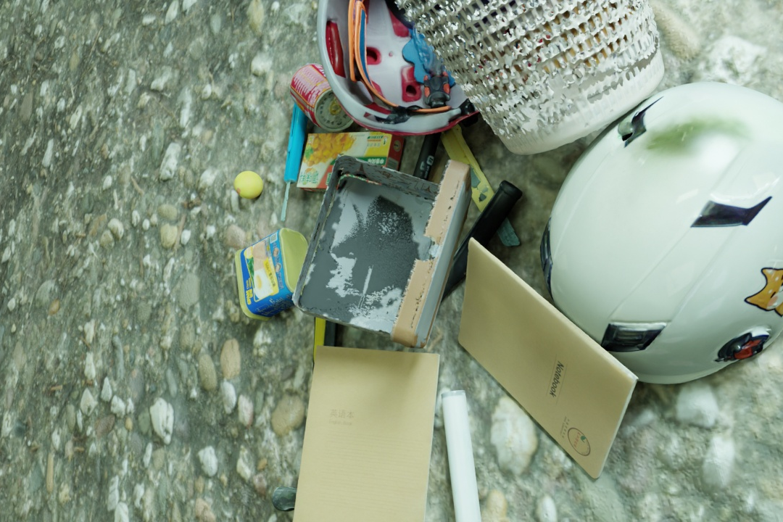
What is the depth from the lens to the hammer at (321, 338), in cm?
81.1
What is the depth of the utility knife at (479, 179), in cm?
76.2
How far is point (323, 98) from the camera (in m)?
0.851
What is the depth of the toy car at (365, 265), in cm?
81.0
